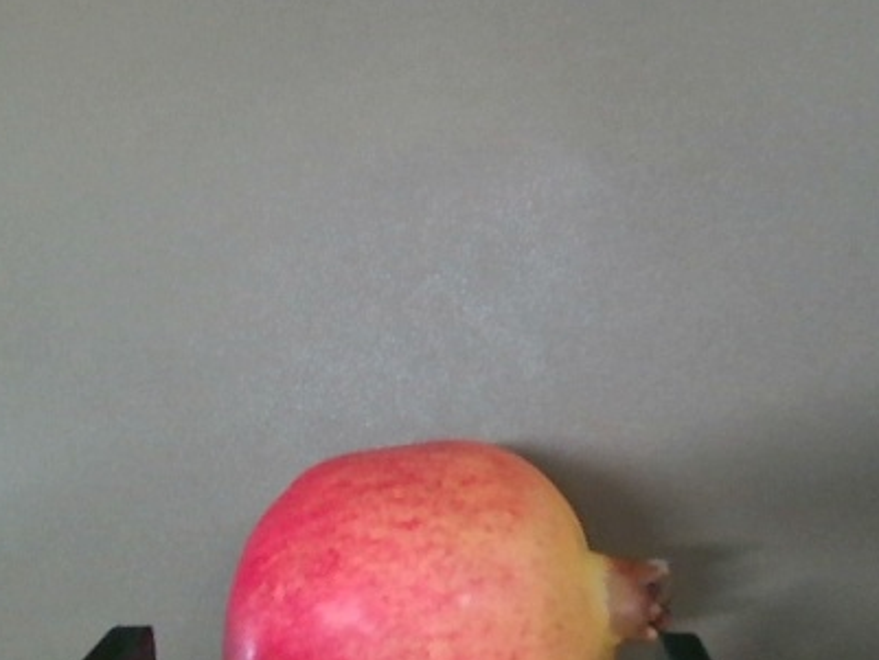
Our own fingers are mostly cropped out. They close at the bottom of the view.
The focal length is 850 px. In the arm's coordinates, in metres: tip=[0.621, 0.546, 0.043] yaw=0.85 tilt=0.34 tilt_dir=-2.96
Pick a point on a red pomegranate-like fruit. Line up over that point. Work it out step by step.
Red pomegranate-like fruit: at (417, 634)
Going straight down, the gripper lands at: (412, 652)
Error right in the image ≈ 0.010 m
Error up in the image ≈ 0.011 m
Image right, in the arm's axes = (cos(yaw), sin(yaw)) = (cos(0.85), sin(0.85)) = (0.660, 0.751)
Image up, in the arm's axes = (-sin(yaw), cos(yaw)) = (-0.751, 0.660)
Move = error right · image right + error up · image up = 0.010 · (0.660, 0.751) + 0.011 · (-0.751, 0.660) = (-0.002, 0.015) m
New position = tip + move = (0.621, 0.546) + (-0.002, 0.015) = (0.619, 0.561) m
Length of the move = √((-0.002)² + 0.015²) = 0.015 m
Lined up before moving (within 0.02 m)? 0.015 < 0.02, so yes
